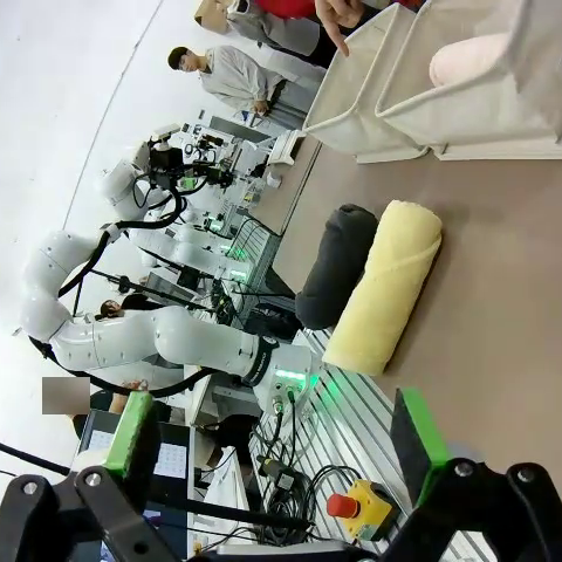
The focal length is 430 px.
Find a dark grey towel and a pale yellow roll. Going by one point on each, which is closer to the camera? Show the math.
Dark grey towel: at (348, 237), depth ≈ 63.8 cm
Pale yellow roll: at (374, 319), depth ≈ 49.3 cm
Comparison: 49.3 < 63.8
Answer: pale yellow roll
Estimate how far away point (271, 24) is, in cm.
325.2
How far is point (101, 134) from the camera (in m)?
4.08
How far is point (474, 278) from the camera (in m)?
0.43
